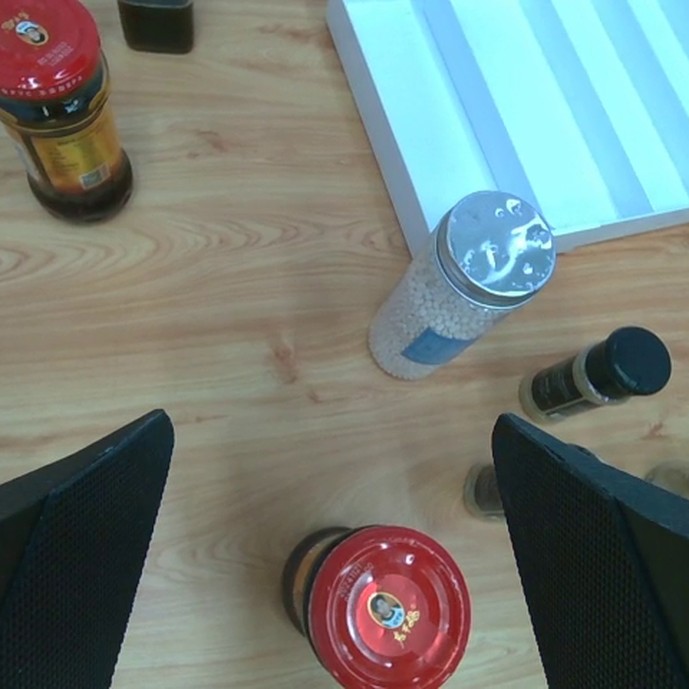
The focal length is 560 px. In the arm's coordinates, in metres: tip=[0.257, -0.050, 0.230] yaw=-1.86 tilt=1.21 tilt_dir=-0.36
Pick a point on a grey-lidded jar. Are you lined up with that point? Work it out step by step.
Grey-lidded jar: at (487, 259)
Spot straight below the gripper: (274, 495)
Error right in the image ≈ 0.084 m
Error up in the image ≈ 0.096 m
Image right, in the arm's axes = (cos(yaw), sin(yaw)) = (cos(-1.86), sin(-1.86)) = (-0.285, -0.958)
Image up, in the arm's axes = (-sin(yaw), cos(yaw)) = (0.958, -0.285)
Move = error right * image right + error up * image up = 0.084 * (-0.285, -0.958) + 0.096 * (0.958, -0.285) = (0.068, -0.108) m
Target = tip + move = (0.257, -0.050) + (0.068, -0.108) = (0.325, -0.158) m
Length of the move = sqrt(0.068^2 + (-0.108)^2) = 0.128 m
Lined up (within 0.02 m)? 0.128 >= 0.02, so no
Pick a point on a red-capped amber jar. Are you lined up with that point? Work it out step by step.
Red-capped amber jar: at (30, 56)
Spot straight below the gripper: (274, 495)
Error right in the image ≈ -0.133 m
Error up in the image ≈ 0.187 m
Image right, in the arm's axes = (cos(yaw), sin(yaw)) = (cos(-1.86), sin(-1.86)) = (-0.285, -0.958)
Image up, in the arm's axes = (-sin(yaw), cos(yaw)) = (0.958, -0.285)
Move = error right * image right + error up * image up = -0.133 * (-0.285, -0.958) + 0.187 * (0.958, -0.285) = (0.217, 0.074) m
Target = tip + move = (0.257, -0.050) + (0.217, 0.074) = (0.474, 0.024) m
Length of the move = sqrt(0.217^2 + 0.074^2) = 0.229 m
Lined up (within 0.02 m)? 0.229 >= 0.02, so no
